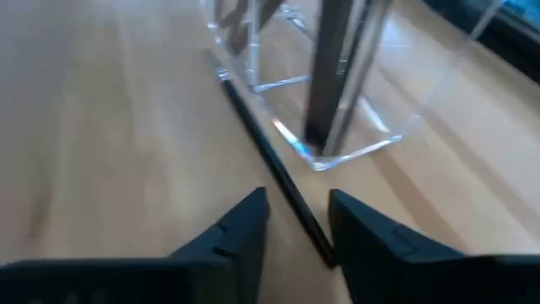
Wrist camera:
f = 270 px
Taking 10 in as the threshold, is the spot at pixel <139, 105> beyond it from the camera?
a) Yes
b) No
b

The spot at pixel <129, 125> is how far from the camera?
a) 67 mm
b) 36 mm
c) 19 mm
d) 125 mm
d

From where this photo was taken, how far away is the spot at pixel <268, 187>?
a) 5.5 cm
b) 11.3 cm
b

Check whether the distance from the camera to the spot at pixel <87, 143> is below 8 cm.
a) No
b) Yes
a

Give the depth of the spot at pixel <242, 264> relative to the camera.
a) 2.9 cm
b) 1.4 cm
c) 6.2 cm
c

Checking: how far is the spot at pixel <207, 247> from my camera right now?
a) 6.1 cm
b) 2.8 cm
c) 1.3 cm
a

